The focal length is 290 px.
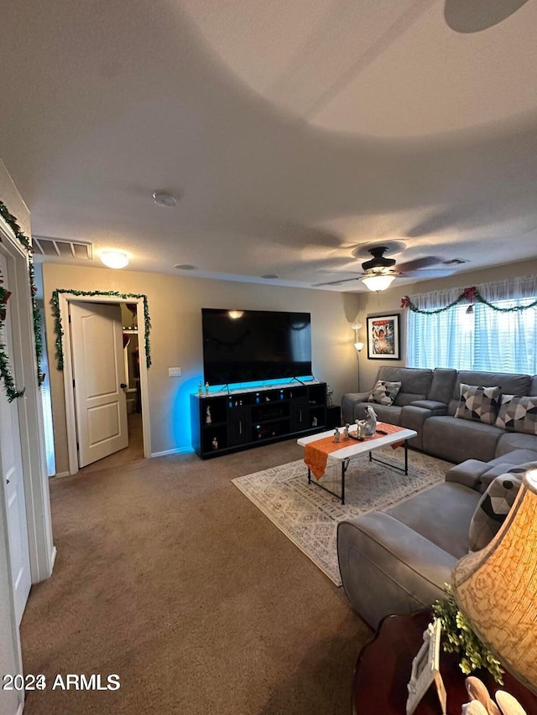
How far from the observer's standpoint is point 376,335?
5.50 m

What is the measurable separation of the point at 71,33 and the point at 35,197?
49.8 inches

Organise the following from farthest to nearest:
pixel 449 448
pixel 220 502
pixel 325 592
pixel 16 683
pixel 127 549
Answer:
pixel 449 448
pixel 220 502
pixel 127 549
pixel 325 592
pixel 16 683

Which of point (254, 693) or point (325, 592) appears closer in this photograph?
point (254, 693)

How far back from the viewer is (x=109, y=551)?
2154 mm

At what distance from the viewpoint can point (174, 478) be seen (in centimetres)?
328

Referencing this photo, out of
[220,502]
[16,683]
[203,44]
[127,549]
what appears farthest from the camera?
[220,502]

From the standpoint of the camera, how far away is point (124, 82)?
1.01 metres

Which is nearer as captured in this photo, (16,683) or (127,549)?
(16,683)

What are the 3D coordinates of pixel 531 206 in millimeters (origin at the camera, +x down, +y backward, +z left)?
(-1088, -2072, -1895)

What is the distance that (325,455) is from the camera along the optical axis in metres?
2.73

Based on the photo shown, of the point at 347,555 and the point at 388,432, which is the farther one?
the point at 388,432

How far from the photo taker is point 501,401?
3465mm

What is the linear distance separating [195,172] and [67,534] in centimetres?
287

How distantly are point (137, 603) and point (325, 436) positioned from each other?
214cm

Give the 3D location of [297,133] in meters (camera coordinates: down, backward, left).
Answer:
(-0.99, -1.28, -0.13)

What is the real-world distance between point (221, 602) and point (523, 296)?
15.0ft

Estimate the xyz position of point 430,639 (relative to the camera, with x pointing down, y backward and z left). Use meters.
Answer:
(0.75, -0.76, -0.43)

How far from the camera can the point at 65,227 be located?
2.25 meters

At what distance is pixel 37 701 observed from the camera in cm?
125

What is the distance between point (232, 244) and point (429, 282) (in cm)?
350

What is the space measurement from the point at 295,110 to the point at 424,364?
4.53 m

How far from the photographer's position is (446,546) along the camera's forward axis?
60.6 inches
